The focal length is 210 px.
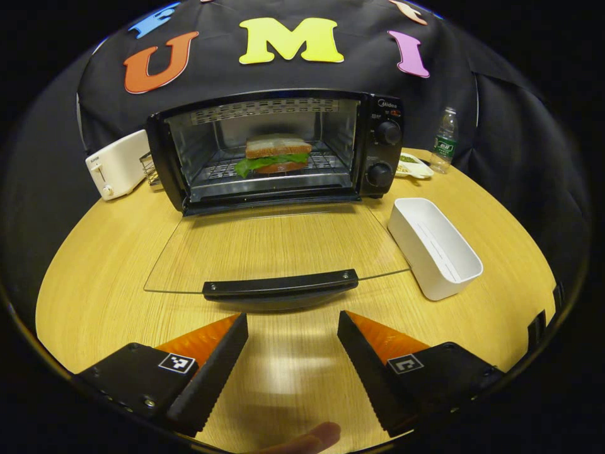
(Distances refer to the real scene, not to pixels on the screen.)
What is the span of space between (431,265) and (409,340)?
0.414ft

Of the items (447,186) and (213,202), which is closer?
(213,202)

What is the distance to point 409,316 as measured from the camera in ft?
0.59

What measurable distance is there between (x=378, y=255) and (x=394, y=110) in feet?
0.75

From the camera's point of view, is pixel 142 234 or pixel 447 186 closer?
pixel 142 234

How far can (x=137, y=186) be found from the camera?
1.373 ft

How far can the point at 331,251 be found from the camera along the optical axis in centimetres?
25.8

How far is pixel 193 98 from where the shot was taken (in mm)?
453

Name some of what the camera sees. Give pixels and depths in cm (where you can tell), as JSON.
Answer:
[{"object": "desk", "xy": [97, 265]}, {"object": "sandwich", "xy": [274, 155], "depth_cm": 30.9}, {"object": "white tray", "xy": [435, 249]}, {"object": "glass door", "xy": [274, 246]}]

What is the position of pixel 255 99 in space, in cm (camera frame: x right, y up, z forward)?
(-5.5, 17.5, 19.1)

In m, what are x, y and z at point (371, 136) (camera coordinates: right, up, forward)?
(0.095, 0.140, 0.238)

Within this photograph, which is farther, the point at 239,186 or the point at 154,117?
the point at 239,186

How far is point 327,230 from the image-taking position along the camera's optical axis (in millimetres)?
290

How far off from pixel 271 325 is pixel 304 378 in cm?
7.1

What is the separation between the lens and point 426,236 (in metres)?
0.26

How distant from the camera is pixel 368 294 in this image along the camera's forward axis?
208 millimetres

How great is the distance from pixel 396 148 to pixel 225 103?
0.24 metres

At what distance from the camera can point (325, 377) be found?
0.437 feet
